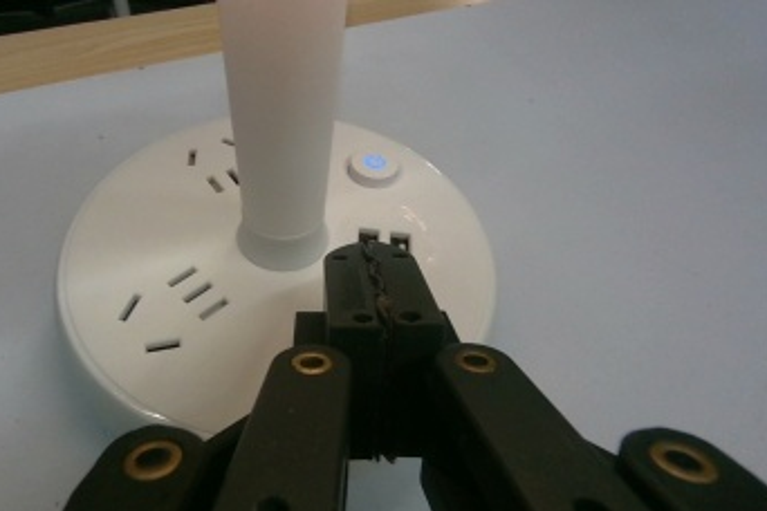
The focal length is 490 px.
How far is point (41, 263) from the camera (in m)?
0.162
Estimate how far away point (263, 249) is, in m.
0.122
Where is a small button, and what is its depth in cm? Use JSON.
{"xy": [373, 164], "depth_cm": 14.9}
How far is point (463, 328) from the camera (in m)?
0.118
